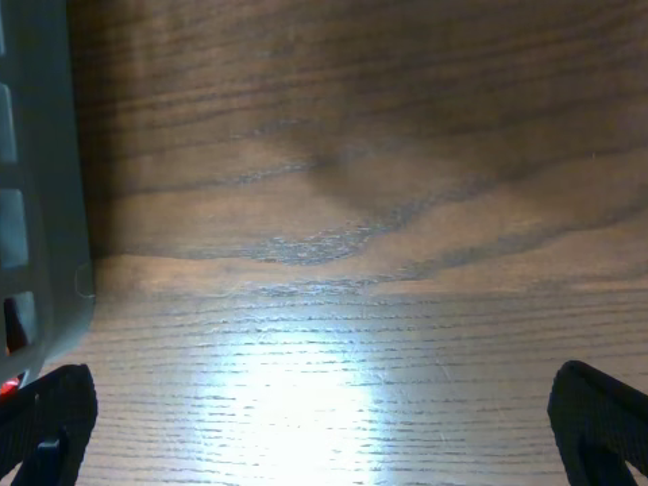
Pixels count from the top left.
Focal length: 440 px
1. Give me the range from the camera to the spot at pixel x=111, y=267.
About 0.198 m
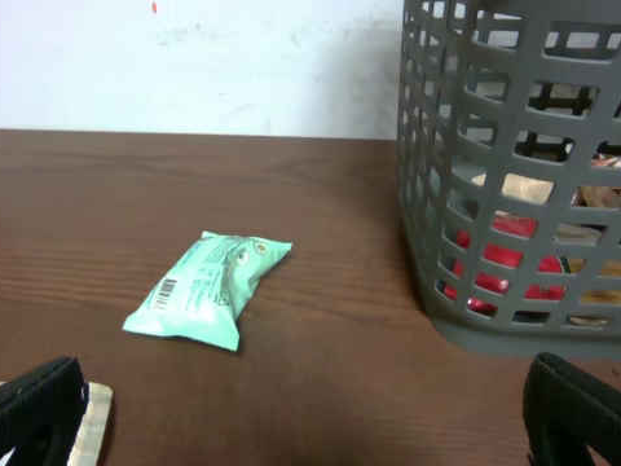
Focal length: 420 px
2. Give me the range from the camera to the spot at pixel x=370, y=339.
About 0.316 m
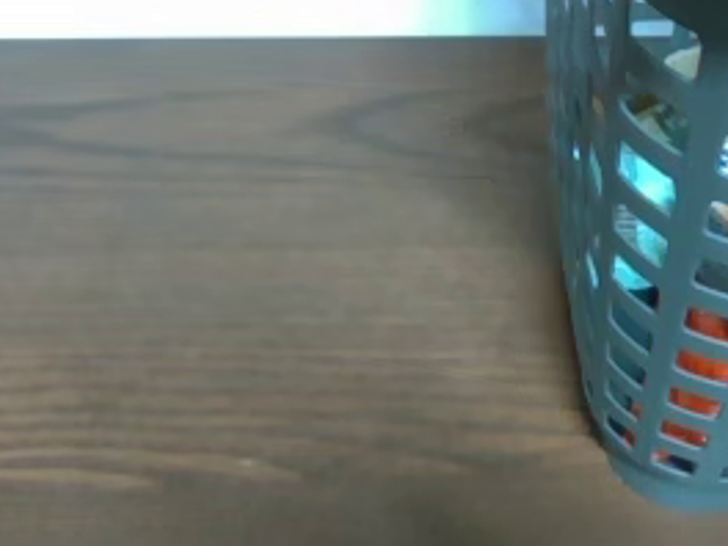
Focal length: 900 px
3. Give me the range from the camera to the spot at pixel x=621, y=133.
About 0.239 m
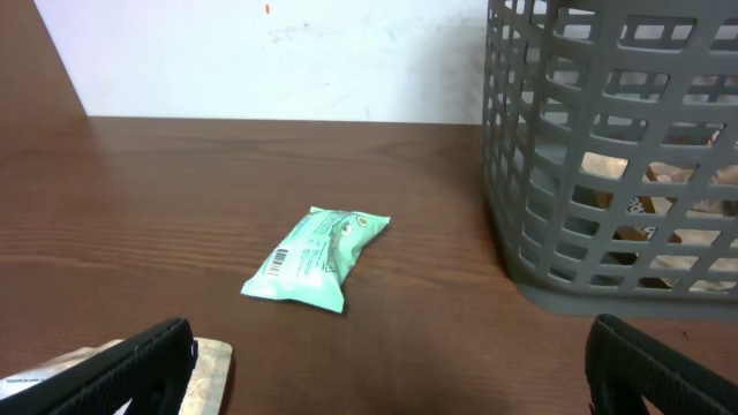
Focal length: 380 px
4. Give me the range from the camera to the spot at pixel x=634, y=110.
About 0.175 m
